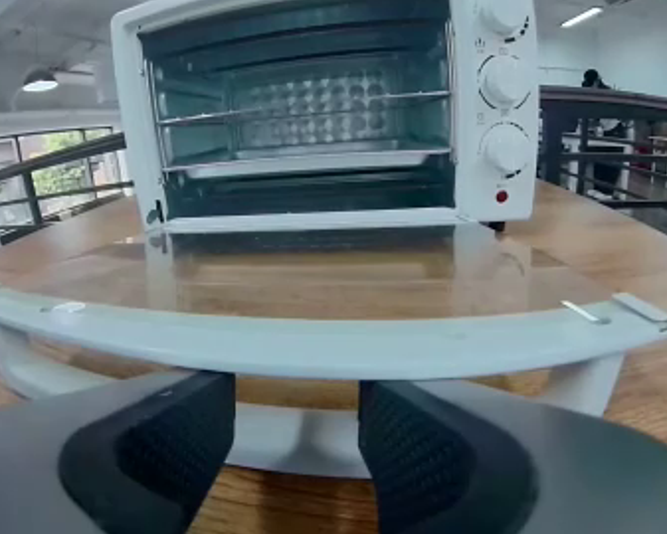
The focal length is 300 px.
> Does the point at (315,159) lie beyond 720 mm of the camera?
Nope.
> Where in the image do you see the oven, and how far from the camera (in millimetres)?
(333,91), 449 mm
